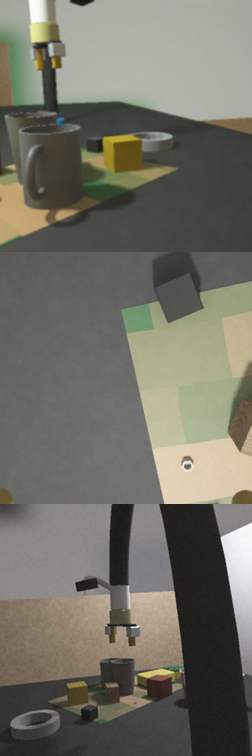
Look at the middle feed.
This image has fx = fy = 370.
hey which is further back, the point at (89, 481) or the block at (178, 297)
The point at (89, 481) lies farther out.

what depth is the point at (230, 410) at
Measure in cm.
Somewhere near 31.7 centimeters.

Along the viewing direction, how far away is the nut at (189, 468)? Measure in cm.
The camera is 32.7 centimeters from the nut at (189, 468).

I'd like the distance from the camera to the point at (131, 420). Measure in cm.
Roughly 32.7 centimeters.

